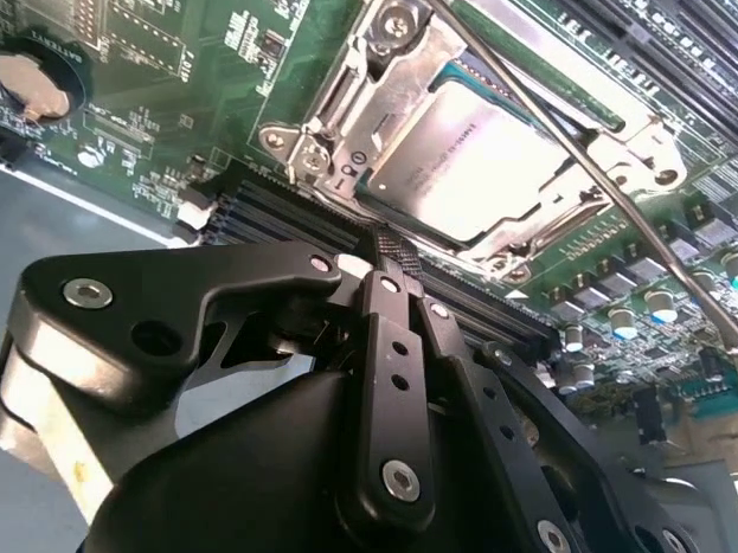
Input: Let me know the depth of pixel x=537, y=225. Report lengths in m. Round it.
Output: That's 0.14 m.
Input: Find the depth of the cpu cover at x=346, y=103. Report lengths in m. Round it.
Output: 0.12 m.
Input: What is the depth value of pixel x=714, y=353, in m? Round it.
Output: It's about 0.18 m away.
